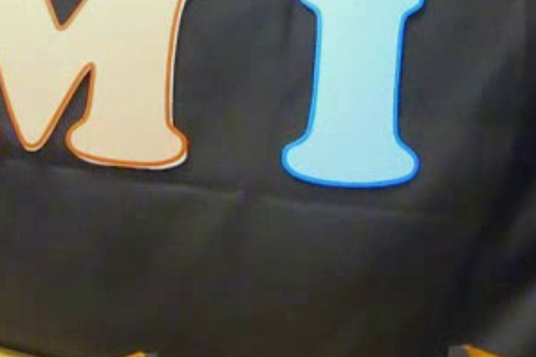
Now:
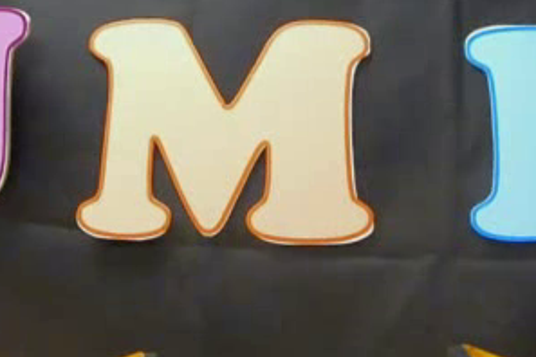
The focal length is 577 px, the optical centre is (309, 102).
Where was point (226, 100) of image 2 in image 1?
[60, 21]
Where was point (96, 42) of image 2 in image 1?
out of view
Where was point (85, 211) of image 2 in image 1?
out of view
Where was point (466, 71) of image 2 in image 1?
[296, 10]
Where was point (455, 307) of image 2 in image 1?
[262, 244]
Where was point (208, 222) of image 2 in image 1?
[31, 137]
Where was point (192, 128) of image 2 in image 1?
[26, 47]
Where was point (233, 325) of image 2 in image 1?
[48, 240]
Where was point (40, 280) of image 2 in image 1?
out of view
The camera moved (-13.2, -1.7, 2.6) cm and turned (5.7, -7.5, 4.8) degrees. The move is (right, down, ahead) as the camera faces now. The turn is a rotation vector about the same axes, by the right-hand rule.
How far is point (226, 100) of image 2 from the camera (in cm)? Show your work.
Match in image 1: (60, 21)
Lens distortion: too large to triangulate
Depth by eye ≈ 71.1 cm
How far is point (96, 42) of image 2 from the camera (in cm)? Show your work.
Match in image 1: out of view, so can't triangulate
Depth by eye ≈ 71.1 cm
